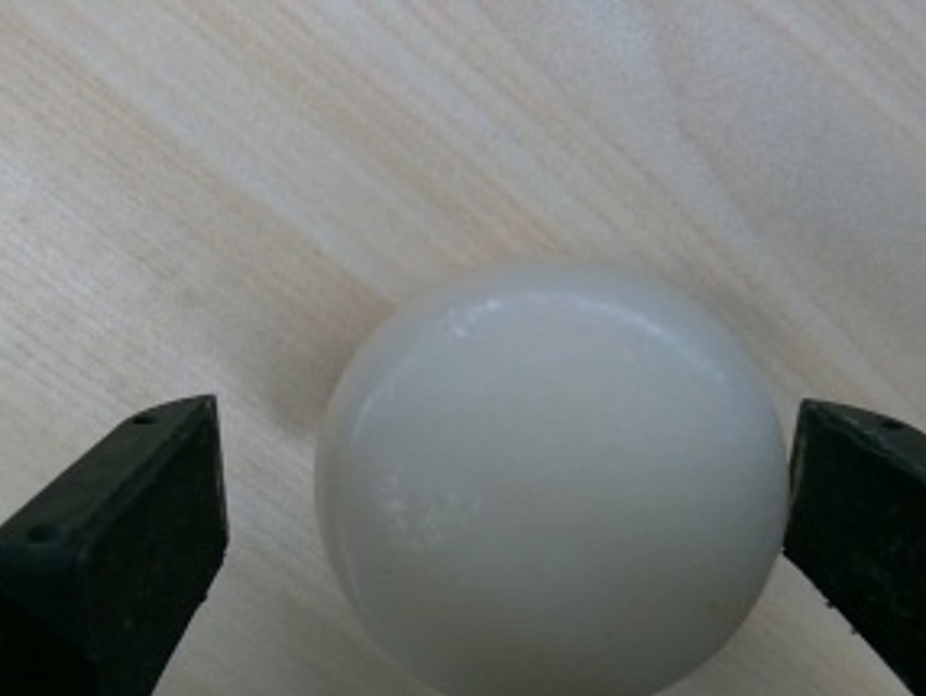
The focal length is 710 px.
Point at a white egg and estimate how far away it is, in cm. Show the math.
Location: (552, 471)
Endpoints: (318, 488), (785, 488)
Size in pixels = 785 - 318 = 467 px
True size ≈ 6.2 cm
Depth = focal length * true size / size in pixels = 710 * 6.2 / 467 = 9.4 cm
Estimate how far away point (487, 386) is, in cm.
8.1
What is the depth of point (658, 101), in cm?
11.6
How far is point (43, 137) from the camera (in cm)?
11.9
